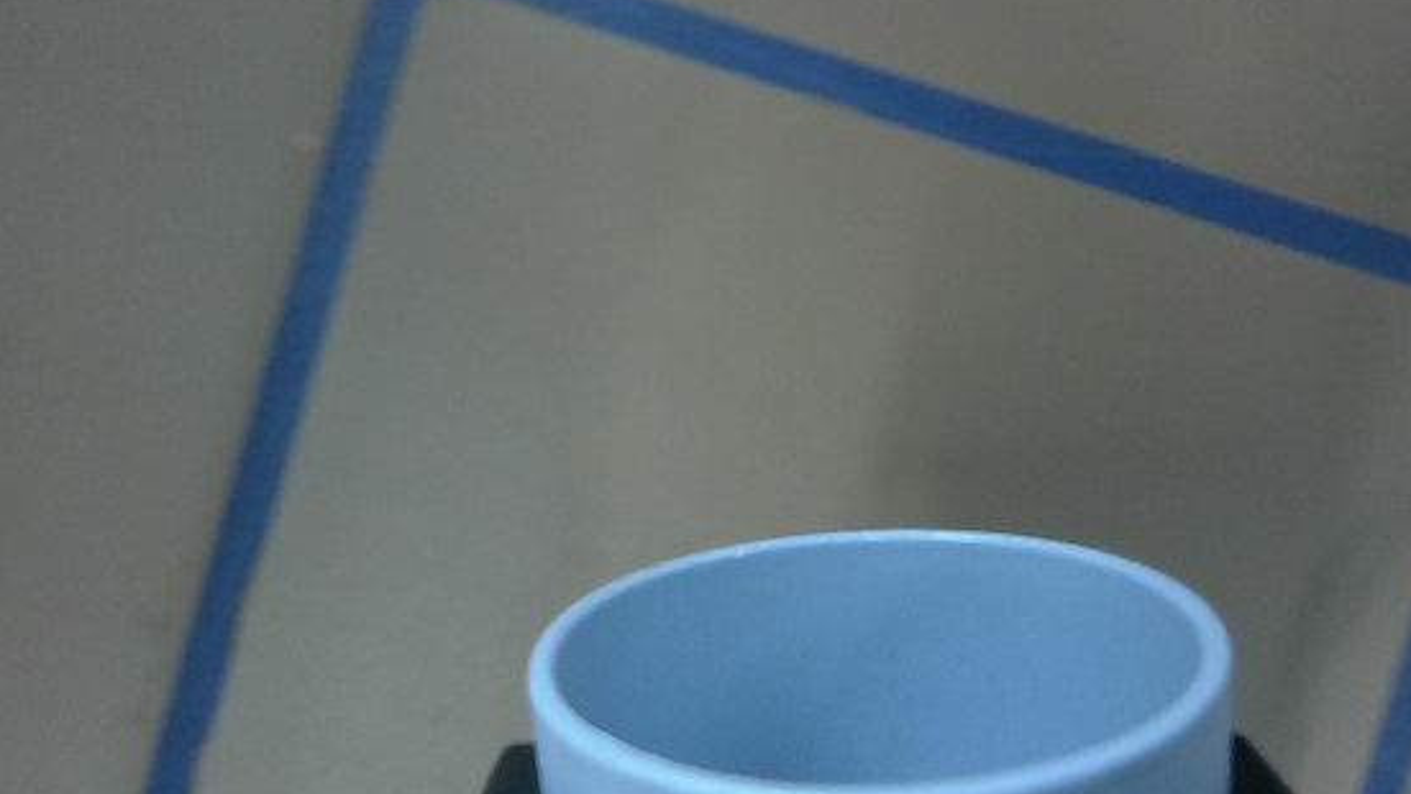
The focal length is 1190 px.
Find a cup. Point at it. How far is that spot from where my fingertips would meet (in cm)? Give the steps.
Where the fingertips would meet: at (869, 783), depth: about 16.0 cm
Cup: at (879, 759), depth: about 17.1 cm
Forward = object depth - fingertip depth = 17.1 - 16.0 = 1.1 cm
Right of the fingertips: about 0.2 cm
Down from the fingertips: about 0.0 cm
Distance = sqrt(forward^2 + right^2 + down^2) = sqrt(1.1^2 + 0.2^2 + 0.0^2) = 1.1 cm
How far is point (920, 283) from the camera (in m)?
0.25
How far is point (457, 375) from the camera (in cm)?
24.1
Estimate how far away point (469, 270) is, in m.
0.24
